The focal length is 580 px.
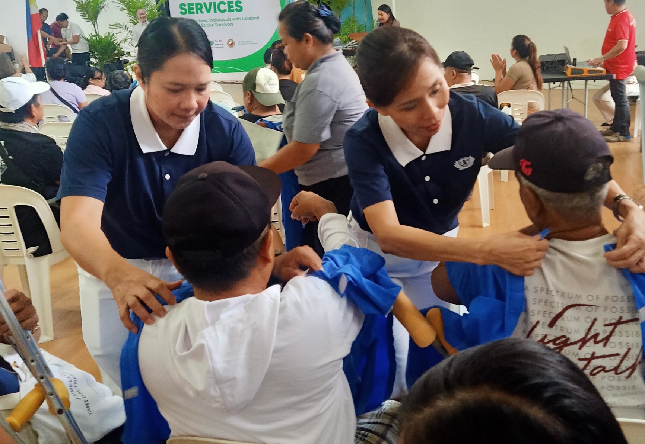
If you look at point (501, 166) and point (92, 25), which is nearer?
point (501, 166)

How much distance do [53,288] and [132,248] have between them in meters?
2.44

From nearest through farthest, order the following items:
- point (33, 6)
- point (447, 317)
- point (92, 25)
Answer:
point (447, 317) < point (33, 6) < point (92, 25)

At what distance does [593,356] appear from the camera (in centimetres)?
110

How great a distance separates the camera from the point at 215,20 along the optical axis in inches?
337

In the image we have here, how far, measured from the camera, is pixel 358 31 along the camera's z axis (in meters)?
9.59

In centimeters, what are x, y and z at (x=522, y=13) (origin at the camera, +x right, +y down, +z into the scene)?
(333, -348, 927)

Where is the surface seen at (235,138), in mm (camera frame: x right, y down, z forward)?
(-251, -244, 1709)

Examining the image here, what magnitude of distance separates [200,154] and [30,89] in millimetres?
1846

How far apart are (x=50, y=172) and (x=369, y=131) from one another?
2.17 metres

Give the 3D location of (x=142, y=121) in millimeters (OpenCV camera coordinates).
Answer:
(-481, -272, 1589)

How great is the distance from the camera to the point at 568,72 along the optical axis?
6604 millimetres

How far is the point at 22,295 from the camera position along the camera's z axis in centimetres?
134

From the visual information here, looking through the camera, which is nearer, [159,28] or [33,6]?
[159,28]

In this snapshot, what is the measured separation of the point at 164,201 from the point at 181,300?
0.51 meters

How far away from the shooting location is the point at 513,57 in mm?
5551

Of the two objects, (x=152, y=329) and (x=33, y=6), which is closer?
(x=152, y=329)

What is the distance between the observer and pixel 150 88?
1516 millimetres

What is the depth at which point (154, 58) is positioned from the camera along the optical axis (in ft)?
4.82

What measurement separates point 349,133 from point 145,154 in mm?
555

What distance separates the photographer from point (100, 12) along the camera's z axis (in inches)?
423

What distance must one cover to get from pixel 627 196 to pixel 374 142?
0.64 metres

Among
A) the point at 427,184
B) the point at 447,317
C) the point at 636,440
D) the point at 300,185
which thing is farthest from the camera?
the point at 300,185
